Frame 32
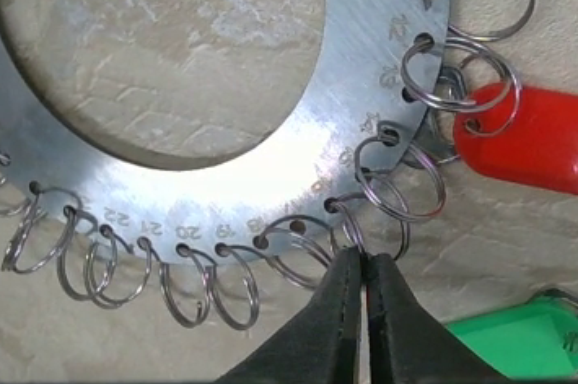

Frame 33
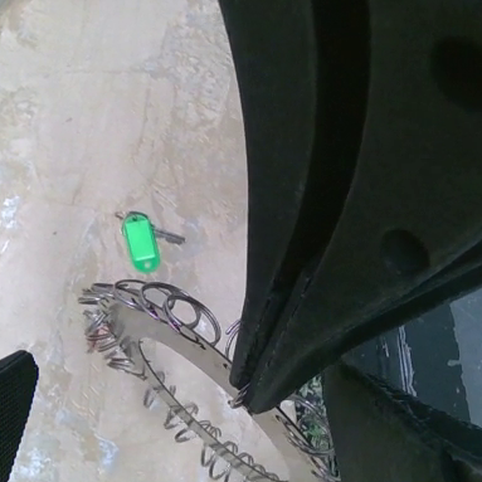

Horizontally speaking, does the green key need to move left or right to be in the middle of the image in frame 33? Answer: Right
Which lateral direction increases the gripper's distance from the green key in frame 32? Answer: Left
